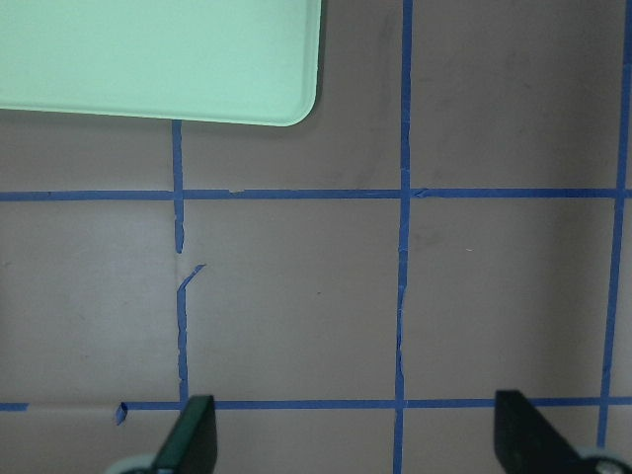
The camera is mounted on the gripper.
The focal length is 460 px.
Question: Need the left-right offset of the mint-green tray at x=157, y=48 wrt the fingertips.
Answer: left: 17.7 centimetres

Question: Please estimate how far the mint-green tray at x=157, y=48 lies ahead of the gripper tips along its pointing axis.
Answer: around 32.3 centimetres

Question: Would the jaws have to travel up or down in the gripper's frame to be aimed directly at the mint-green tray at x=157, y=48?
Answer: up

